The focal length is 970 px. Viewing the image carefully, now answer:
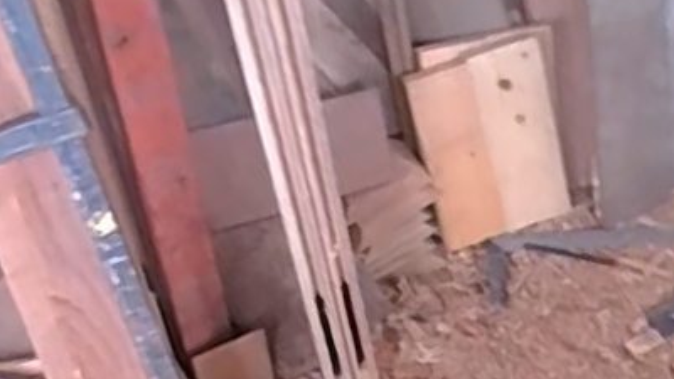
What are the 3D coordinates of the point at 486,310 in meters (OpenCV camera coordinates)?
(0.215, 0.175, 1.400)

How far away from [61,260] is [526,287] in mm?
708

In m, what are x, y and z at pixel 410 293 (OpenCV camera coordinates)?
(0.109, 0.156, 1.447)

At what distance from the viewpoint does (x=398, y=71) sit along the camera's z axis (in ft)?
4.58

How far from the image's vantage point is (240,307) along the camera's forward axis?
1.36 metres

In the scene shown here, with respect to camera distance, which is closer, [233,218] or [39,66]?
[39,66]

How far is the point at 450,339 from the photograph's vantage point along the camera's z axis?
1.37 meters

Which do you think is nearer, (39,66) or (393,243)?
(39,66)

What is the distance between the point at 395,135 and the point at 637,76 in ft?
1.18

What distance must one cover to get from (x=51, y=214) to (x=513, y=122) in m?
0.72

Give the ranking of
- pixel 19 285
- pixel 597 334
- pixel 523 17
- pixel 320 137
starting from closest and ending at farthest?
pixel 19 285
pixel 320 137
pixel 597 334
pixel 523 17

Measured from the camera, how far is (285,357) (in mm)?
1397

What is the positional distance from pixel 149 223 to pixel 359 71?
423 millimetres

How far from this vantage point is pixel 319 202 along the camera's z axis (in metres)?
1.14

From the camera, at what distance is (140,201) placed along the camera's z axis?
117.7cm

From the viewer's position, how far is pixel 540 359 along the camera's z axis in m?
1.33

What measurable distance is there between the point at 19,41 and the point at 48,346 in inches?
13.57

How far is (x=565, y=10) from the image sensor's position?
4.818ft

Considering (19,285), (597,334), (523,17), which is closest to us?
(19,285)

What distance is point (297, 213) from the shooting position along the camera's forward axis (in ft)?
3.78

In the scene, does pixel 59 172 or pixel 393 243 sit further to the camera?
pixel 393 243

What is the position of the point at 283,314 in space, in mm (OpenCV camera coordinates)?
(-76, 178, 1384)

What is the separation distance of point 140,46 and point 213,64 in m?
0.20
